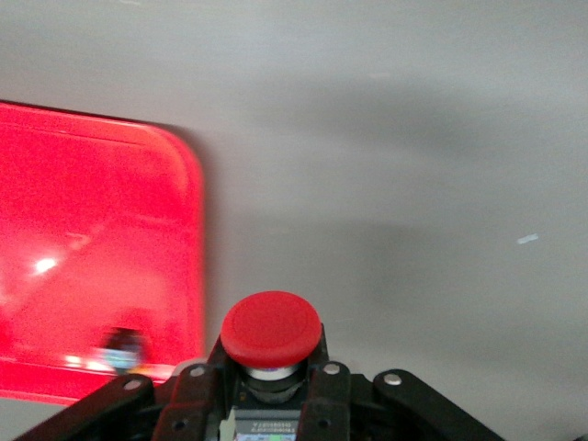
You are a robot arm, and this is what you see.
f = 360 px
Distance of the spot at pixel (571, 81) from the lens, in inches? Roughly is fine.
That's 9 in.
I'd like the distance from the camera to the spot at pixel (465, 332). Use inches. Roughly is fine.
13 in or so.
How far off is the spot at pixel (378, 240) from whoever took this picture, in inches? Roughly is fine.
The camera is 12 in from the spot at pixel (378, 240).
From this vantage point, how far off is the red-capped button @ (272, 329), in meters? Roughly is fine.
That's 0.13 m.
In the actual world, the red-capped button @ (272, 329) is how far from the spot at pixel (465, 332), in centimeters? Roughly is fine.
Roughly 28 cm in a straight line.
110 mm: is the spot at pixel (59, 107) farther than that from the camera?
Yes
